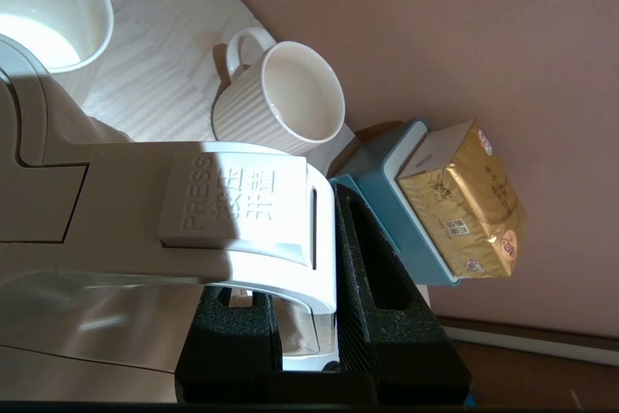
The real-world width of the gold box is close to 98 millimetres.
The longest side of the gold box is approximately 165 millimetres.
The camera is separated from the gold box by 341 millimetres.
